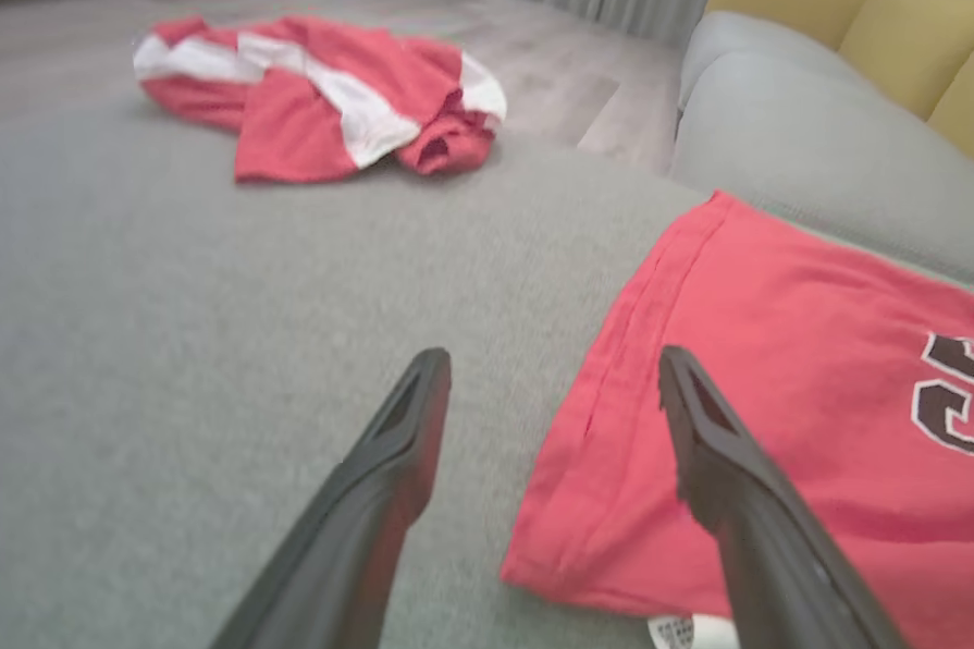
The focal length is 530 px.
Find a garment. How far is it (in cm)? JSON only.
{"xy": [336, 94], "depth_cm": 29.6}
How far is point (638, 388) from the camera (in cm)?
21.0
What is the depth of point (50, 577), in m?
0.130
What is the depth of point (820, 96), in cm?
100.6
